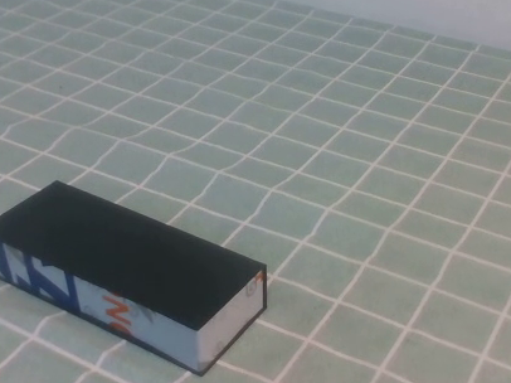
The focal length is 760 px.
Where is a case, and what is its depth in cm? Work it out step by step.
Pixel: (131, 274)
Endpoints: (8, 212), (247, 327)
Span in the image = √((247 - 8)² + (327 - 212)²) = 265 px
Real span ≈ 17.0 cm
Depth = focal length × real span / span in the image = 760 × 17.0 / 265 = 48.8 cm
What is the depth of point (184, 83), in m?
0.766
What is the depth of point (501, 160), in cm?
67.9
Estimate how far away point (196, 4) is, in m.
0.935
